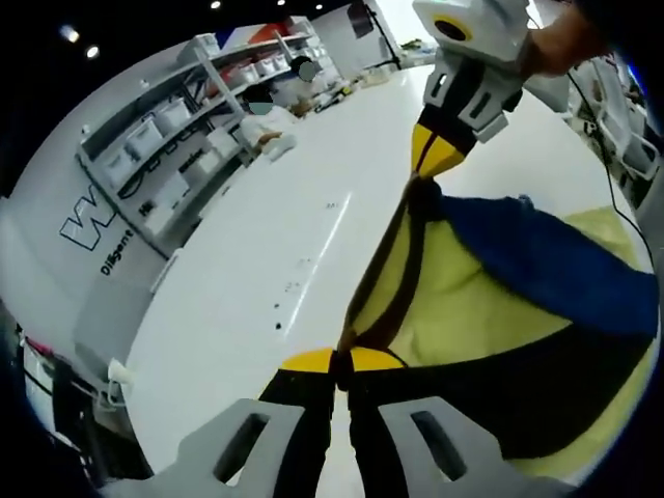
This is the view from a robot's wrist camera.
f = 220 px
The photo places the spot at (436,338) at a depth of 177 millimeters.
The spot at (234,310) is at a depth of 327 millimeters.
From the lens, the spot at (393,110) is about 611 millimeters away.
The depth of the spot at (364,125) is 609 millimeters.
Comparing the spot at (270,116) and the spot at (293,256), the smaller distance from the camera belongs to the spot at (293,256).
Measured from the camera, the spot at (202,342) is 310 millimeters away.
The estimated distance from the spot at (393,110) to the spot at (234,310) is 722 millimeters.
